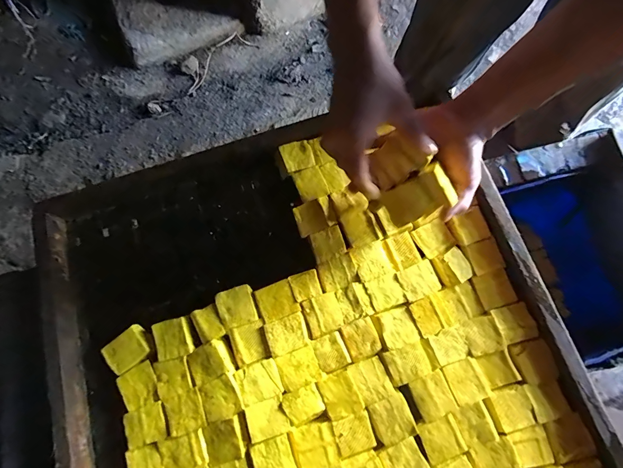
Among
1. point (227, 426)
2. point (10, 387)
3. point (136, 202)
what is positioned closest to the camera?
point (227, 426)

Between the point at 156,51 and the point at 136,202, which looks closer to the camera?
the point at 136,202

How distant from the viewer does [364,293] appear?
45.0 cm

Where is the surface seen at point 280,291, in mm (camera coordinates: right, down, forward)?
(-40, 73, 449)

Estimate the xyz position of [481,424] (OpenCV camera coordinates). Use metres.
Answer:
(0.194, 0.217, 0.405)

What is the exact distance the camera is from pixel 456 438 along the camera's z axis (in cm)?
39.8

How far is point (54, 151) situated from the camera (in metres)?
1.111

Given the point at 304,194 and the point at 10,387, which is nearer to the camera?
the point at 304,194

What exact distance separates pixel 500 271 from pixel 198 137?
0.943m

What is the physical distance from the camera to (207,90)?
1.143 meters

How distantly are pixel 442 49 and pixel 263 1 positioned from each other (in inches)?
27.76

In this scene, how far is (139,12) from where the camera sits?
1091 millimetres

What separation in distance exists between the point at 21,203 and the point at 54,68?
1.522 feet

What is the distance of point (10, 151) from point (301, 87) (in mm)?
927

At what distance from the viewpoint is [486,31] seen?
53.5 centimetres

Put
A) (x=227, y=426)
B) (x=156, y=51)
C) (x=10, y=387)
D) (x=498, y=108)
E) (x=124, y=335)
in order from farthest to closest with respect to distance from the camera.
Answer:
(x=156, y=51) > (x=10, y=387) > (x=124, y=335) > (x=227, y=426) > (x=498, y=108)

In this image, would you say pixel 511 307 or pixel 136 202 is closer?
pixel 511 307

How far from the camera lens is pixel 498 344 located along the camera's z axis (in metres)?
0.427

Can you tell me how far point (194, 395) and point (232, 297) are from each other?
0.390 feet

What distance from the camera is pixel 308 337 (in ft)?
1.422

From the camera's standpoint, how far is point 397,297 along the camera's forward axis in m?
0.448

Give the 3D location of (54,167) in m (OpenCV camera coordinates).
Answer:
(-0.791, -0.206, 1.094)

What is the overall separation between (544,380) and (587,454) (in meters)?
0.084
